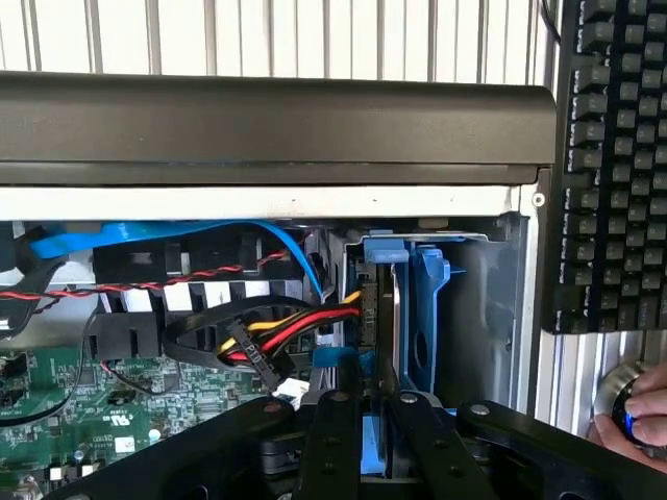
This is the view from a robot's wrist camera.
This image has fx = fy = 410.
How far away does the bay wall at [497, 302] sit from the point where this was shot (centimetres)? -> The camera is 18.7 cm from the bay wall at [497, 302].
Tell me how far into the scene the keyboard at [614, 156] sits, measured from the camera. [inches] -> Estimated at 11.6 in.
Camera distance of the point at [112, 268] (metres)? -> It's 0.203 m away.
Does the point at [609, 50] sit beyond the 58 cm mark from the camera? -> nope
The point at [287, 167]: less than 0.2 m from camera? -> yep
